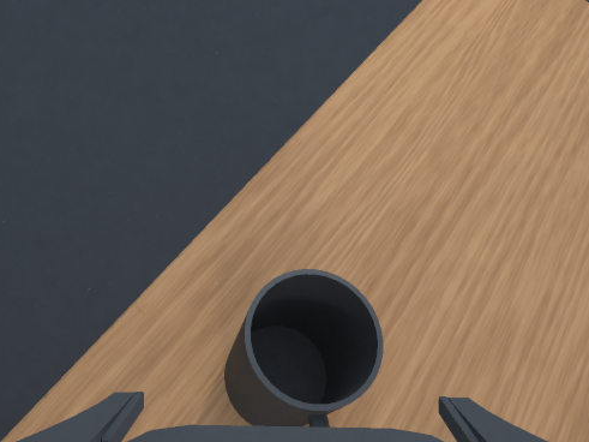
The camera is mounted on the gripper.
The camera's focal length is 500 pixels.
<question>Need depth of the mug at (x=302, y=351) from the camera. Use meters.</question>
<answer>0.349</answer>
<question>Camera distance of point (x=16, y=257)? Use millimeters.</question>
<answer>1099</answer>
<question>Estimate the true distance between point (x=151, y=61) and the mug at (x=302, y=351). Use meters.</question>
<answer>1.309</answer>
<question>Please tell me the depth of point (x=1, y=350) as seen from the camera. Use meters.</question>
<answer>1.005</answer>
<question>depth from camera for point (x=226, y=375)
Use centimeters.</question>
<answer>32.4</answer>
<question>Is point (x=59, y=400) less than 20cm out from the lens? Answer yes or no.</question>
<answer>no</answer>
